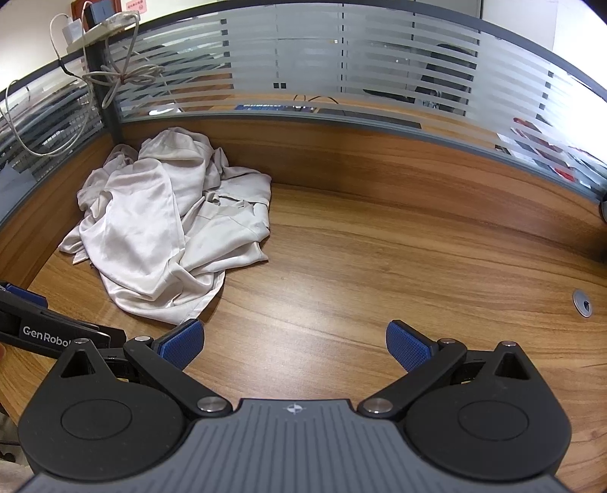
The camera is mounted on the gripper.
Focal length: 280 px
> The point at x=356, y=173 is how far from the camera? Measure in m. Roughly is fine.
0.51 m
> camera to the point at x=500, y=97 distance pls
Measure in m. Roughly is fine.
0.32 m
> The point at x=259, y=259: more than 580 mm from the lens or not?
nope
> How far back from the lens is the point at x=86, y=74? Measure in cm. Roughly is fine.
43 cm
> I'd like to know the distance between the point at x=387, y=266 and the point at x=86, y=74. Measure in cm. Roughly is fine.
78 cm
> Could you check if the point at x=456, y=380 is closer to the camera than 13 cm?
yep
